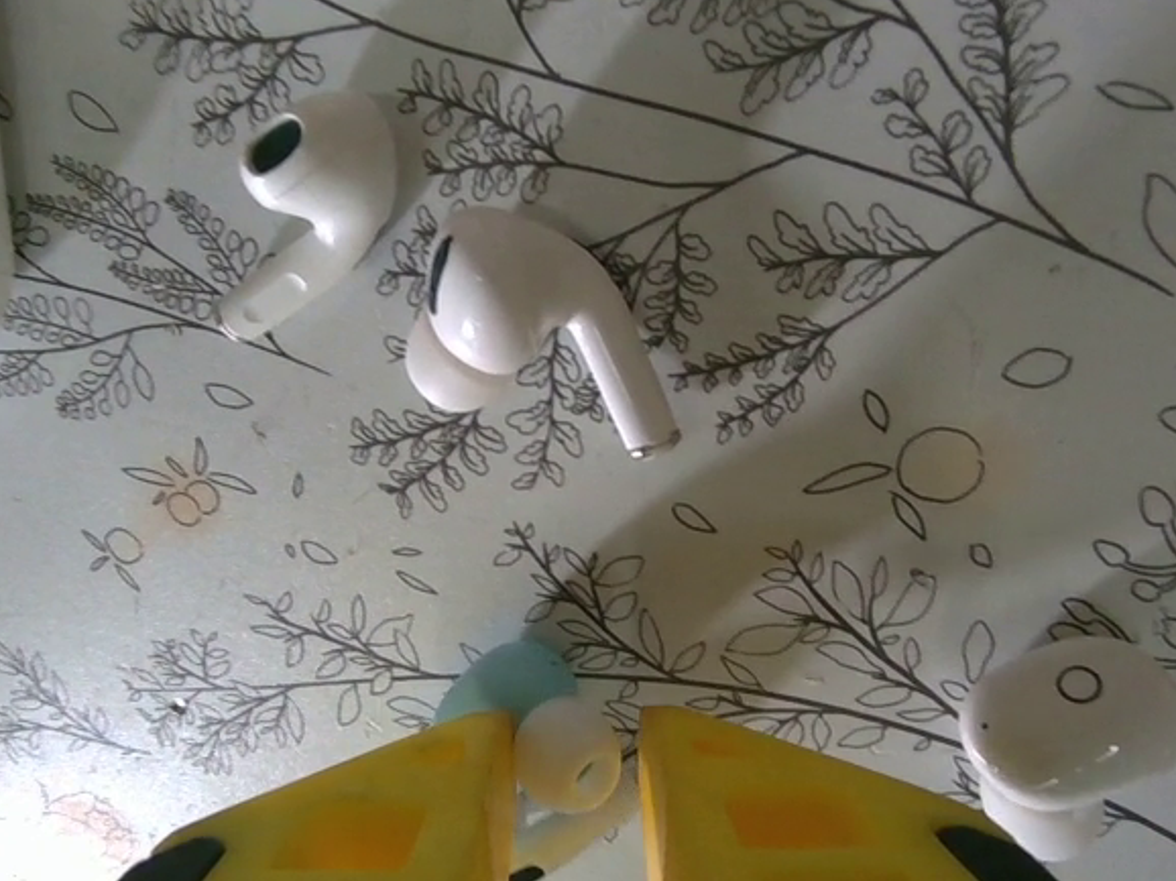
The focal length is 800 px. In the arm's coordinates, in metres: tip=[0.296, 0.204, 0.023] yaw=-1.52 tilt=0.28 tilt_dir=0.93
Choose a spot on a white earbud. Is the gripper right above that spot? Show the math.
White earbud: pixel (324, 165)
Going straight down, the gripper lands at: (577, 747)
Gap right in the image ≈ -0.023 m
Gap up in the image ≈ 0.065 m
Image right, in the arm's axes = (cos(yaw), sin(yaw)) = (cos(-1.52), sin(-1.52)) = (0.051, -0.999)
Image up, in the arm's axes = (-sin(yaw), cos(yaw)) = (0.999, 0.051)
Move = gap right × image right + gap up × image up = -0.023 × (0.051, -0.999) + 0.065 × (0.999, 0.051) = (0.064, 0.026) m
Goal = tip + move = (0.296, 0.204) + (0.064, 0.026) = (0.360, 0.230) m
Distance to move = √(0.064² + 0.026²) = 0.069 m
Lined up (within 0.02 m)? 0.069 ≥ 0.02, so no
